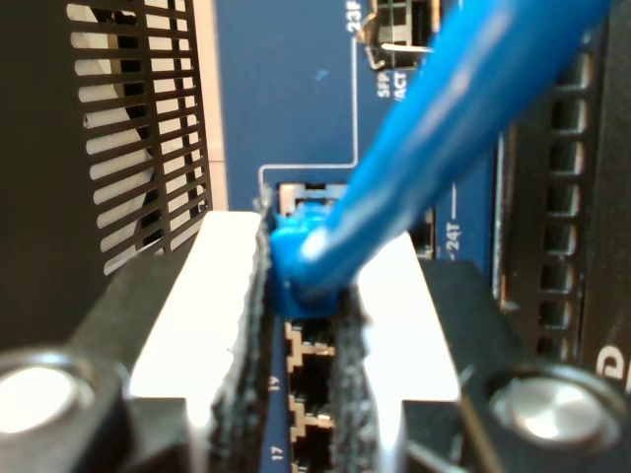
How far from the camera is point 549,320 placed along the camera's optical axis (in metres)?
0.095

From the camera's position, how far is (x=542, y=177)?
0.088 metres

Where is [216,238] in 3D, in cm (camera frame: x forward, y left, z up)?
(9.9, 1.7, -0.1)

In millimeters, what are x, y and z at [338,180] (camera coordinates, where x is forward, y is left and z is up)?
(102, -3, 9)

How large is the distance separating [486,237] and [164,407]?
2.36 inches

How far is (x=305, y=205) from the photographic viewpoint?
0.337ft

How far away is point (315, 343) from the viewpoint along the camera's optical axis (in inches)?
4.31

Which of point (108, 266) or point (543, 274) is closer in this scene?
point (543, 274)

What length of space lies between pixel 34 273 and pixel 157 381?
267mm

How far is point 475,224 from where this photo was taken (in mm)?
101

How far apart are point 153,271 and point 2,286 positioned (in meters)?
0.231

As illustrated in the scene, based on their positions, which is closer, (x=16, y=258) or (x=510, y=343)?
(x=510, y=343)

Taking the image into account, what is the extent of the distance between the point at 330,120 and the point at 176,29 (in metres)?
0.435

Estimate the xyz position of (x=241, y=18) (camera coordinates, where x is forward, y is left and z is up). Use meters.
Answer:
(0.097, 0.013, 0.035)

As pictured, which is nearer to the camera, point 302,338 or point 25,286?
point 302,338

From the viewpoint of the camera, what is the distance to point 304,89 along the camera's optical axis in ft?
0.321

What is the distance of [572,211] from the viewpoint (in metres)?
0.089

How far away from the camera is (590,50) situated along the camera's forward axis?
0.082 meters

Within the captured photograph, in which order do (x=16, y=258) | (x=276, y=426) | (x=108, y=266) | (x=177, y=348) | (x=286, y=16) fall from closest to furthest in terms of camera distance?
(x=177, y=348), (x=286, y=16), (x=276, y=426), (x=16, y=258), (x=108, y=266)

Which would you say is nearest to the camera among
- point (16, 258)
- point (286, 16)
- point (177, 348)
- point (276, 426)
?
point (177, 348)

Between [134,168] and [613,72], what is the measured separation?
355 millimetres

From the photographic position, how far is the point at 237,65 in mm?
99
